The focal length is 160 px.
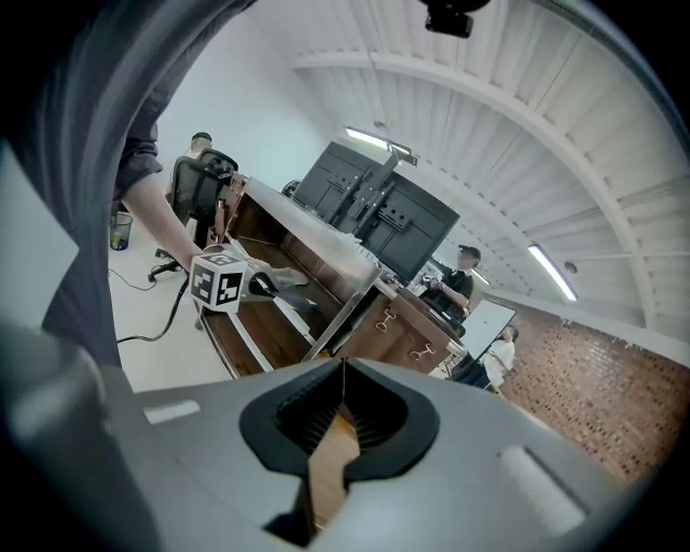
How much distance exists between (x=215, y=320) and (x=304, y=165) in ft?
9.67

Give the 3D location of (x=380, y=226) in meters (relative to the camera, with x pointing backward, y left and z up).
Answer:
(-1.088, -0.235, 0.333)

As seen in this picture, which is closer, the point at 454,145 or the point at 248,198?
the point at 248,198

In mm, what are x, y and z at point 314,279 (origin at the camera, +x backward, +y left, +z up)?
(-955, 189, -29)

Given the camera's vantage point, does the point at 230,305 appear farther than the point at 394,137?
No

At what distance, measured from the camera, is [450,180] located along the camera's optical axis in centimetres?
228.4

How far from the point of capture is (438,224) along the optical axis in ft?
3.21

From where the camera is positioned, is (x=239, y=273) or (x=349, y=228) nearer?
(x=239, y=273)

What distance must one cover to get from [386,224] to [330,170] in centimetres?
62.4

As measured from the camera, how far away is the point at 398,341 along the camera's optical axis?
0.40 meters

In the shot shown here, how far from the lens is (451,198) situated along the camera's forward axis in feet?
9.01

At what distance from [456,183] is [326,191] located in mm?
2464

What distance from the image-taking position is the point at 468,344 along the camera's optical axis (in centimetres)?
208.1

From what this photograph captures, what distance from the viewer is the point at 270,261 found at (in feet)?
2.59

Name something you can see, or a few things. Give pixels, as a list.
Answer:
- slipper (284,283)

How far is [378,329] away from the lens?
41.4 centimetres

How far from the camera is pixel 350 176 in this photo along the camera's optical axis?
1089 millimetres

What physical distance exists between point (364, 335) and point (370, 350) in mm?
48
